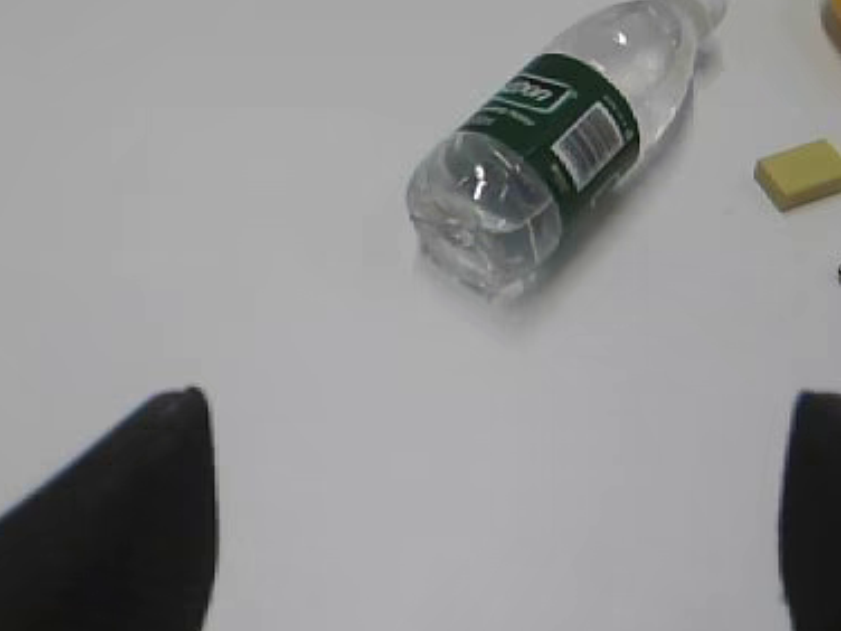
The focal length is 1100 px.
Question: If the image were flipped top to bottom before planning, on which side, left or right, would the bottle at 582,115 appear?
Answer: right

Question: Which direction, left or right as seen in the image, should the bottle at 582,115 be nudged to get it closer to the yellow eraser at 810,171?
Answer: right

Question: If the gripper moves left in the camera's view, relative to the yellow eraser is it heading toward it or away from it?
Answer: away from it

